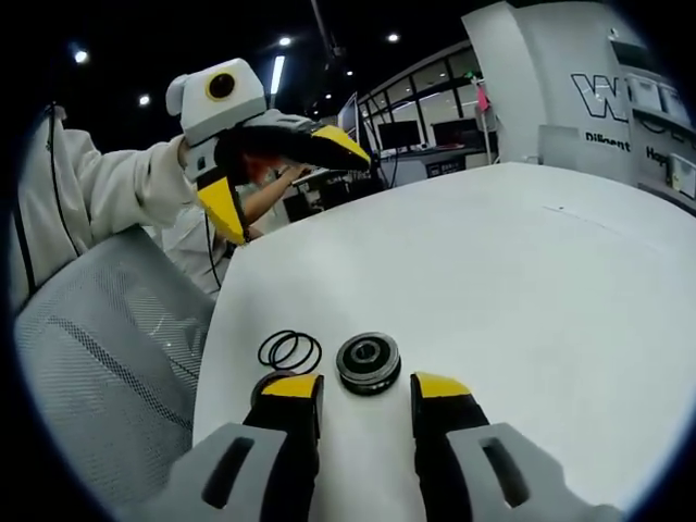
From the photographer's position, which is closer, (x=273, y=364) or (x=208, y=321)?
(x=273, y=364)

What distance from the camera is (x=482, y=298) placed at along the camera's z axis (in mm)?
179

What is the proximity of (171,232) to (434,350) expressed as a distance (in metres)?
0.842

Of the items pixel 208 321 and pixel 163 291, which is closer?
pixel 163 291

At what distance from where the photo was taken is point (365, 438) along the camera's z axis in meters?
0.104

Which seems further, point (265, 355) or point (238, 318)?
point (238, 318)

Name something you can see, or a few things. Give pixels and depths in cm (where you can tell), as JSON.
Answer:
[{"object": "grey mesh chair", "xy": [98, 359]}, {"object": "wheel", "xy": [368, 363], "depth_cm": 13.2}, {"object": "rings", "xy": [289, 349]}]

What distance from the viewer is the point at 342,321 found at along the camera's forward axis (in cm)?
20.5

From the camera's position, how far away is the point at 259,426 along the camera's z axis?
0.199 feet

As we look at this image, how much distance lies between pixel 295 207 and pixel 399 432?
13.557ft

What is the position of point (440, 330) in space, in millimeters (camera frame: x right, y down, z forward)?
(64, 49, 164)

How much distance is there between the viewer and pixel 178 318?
236mm

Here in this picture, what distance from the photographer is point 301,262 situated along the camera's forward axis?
0.349 meters

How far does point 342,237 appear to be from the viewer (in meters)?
0.401

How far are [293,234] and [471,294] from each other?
1.369ft

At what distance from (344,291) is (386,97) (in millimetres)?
5156

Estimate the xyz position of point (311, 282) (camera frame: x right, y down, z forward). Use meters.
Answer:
(-0.058, 0.019, 0.286)

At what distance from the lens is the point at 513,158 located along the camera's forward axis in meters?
1.810
